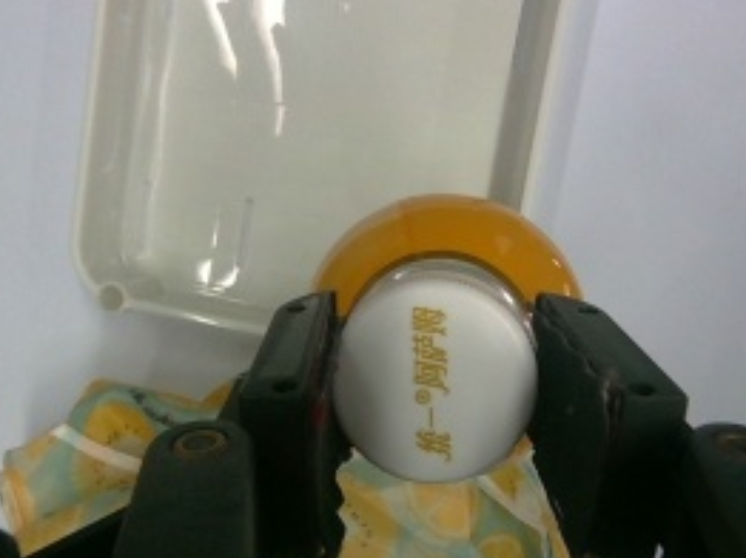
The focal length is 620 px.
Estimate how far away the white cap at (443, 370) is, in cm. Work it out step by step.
Physical size ~ 3.0 cm
Endpoints: (337, 370), (533, 370)
Size in the image = 533 - 337 = 196 px
Depth = focal length * physical size / size in the image = 620 * 3.0 / 196 = 9.5 cm
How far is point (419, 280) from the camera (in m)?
0.091
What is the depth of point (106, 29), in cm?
28.0
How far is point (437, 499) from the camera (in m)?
0.252
